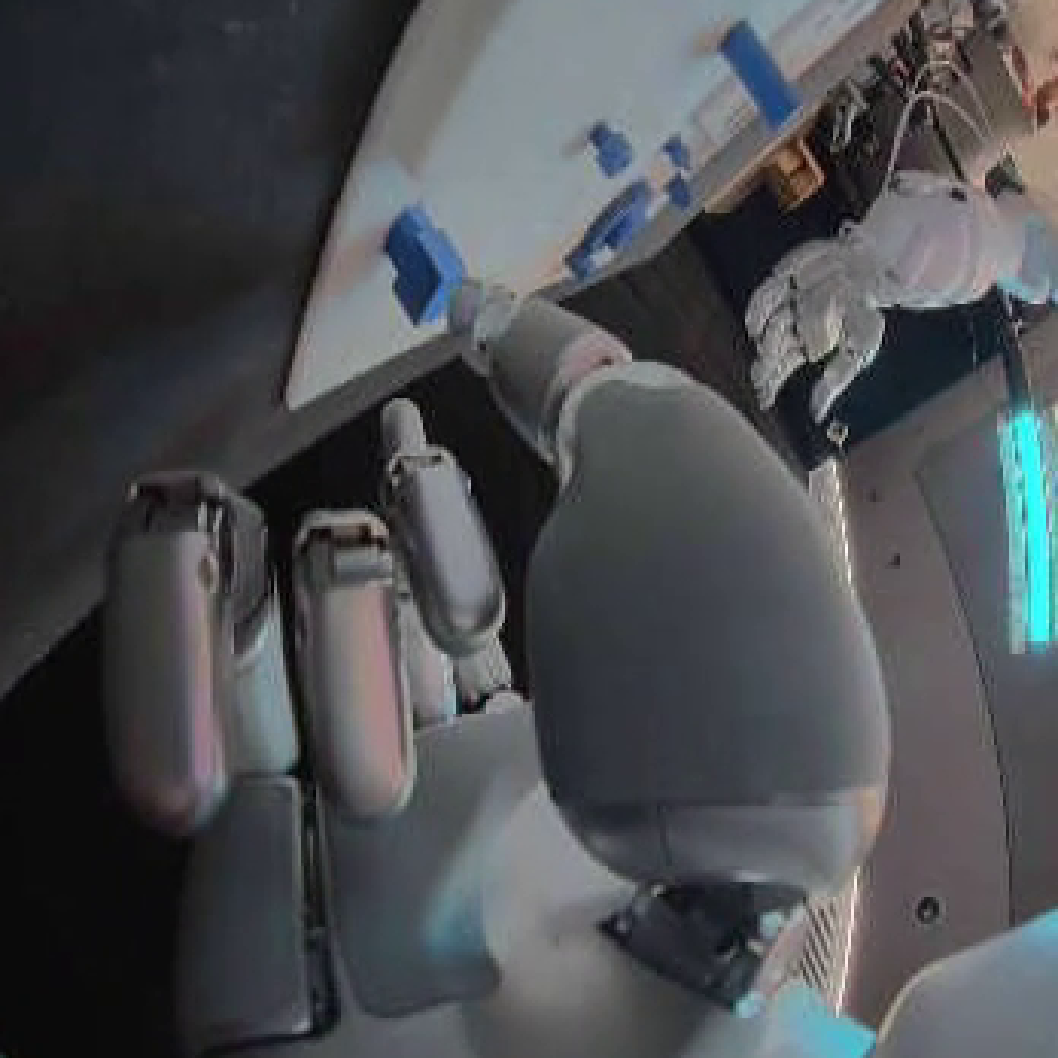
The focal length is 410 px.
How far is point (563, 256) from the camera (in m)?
0.292
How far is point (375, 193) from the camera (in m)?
0.099
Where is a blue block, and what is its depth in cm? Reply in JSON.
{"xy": [427, 266], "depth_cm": 11.6}
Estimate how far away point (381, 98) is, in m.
0.077
